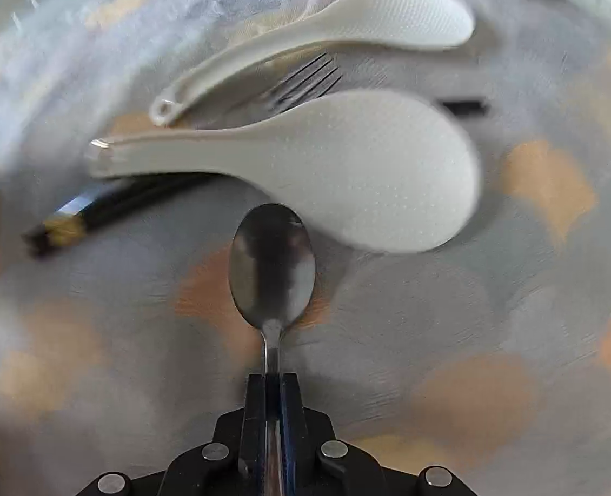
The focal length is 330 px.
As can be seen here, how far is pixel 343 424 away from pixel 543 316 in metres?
0.096

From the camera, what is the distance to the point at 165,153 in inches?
5.19

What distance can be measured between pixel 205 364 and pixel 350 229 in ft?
0.251

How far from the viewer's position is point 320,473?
67 mm

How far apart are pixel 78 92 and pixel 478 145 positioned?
22.2 centimetres

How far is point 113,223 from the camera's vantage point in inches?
5.30

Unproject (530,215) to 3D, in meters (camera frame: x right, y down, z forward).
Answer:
(0.099, -0.018, 0.123)

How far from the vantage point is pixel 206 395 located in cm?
11.7

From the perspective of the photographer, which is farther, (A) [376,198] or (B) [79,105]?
(B) [79,105]

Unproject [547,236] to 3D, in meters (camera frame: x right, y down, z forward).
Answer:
(0.108, -0.010, 0.120)

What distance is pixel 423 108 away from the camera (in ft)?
0.423

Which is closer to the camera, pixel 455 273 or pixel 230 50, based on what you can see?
pixel 455 273

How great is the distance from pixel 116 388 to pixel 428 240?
14.5 cm

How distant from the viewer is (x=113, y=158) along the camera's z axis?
0.135m

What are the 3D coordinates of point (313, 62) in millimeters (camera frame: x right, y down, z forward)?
(6, -89, 143)

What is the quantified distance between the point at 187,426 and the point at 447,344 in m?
0.108

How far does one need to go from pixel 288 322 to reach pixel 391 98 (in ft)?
0.334

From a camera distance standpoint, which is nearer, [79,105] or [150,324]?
[150,324]

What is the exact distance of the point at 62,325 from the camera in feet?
0.419

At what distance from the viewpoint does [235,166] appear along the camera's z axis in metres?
0.128

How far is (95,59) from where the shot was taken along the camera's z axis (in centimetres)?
16.2
